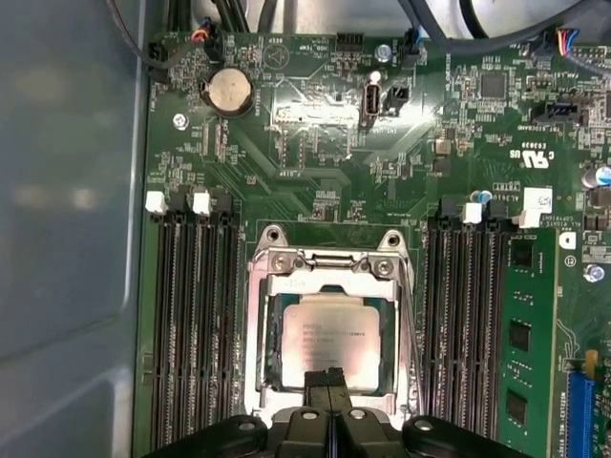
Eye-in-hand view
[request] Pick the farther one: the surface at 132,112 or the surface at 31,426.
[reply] The surface at 132,112
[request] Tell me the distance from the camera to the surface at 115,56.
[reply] 15.5 cm
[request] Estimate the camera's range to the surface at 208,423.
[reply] 17.5 cm
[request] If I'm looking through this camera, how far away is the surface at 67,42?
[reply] 12.5 cm
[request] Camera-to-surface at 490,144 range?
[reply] 17.5 cm
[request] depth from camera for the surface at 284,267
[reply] 17.1 cm
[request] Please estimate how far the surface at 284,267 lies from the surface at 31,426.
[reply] 10.4 cm
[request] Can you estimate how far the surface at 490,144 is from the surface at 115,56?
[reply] 16.9 cm
